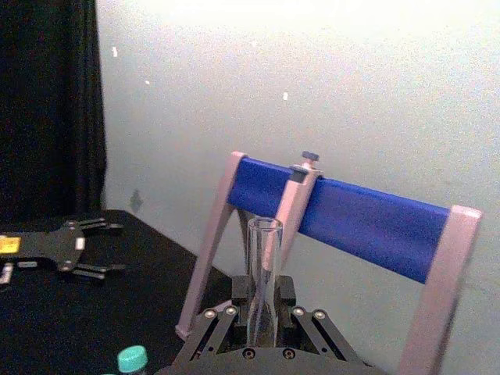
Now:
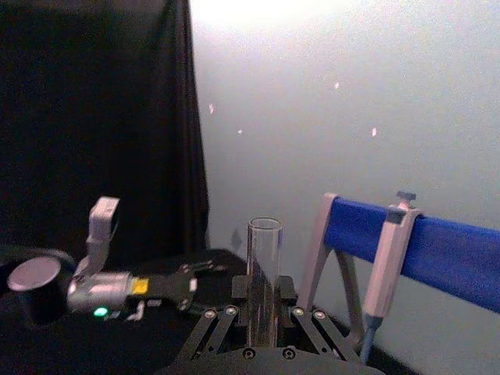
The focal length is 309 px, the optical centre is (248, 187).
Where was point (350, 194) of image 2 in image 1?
[257, 157]
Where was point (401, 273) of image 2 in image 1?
[299, 230]
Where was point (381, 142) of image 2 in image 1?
[291, 106]
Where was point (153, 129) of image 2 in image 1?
[38, 64]
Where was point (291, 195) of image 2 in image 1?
[198, 155]
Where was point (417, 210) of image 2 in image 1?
[319, 171]
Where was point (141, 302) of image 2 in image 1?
[9, 263]
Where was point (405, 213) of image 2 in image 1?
[307, 173]
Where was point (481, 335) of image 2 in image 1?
[355, 285]
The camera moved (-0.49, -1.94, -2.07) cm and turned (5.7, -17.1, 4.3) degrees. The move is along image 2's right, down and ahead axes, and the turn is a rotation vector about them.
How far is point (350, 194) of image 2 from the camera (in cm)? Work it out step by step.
In image 1: (257, 157)
Lens distortion: small
Without the rotation = (257, 157) rotated by (-5.7, 17.1, -4.3) degrees = (351, 183)
Parallax in y = 183 − 194 = -11 px
Pixels from centre = 183 − 187 = -4 px
Depth = (focal length × move down − pixels from centre × move ahead) ÷ parallax = (309 × (-1.94) − (-4) × (-2.07)) ÷ (-11) = (-599.46 − 8.28) ÷ (-11) = -607.74 ÷ (-11) = 55.2 cm
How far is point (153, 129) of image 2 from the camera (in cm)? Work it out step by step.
In image 1: (38, 64)
Lens distortion: small
Without the rotation = (38, 64) rotated by (-5.7, 17.1, -4.3) degrees = (151, 123)
Parallax in y = 123 − 129 = -6 px, too small to triangulate
Depth ≈ 99.8 cm
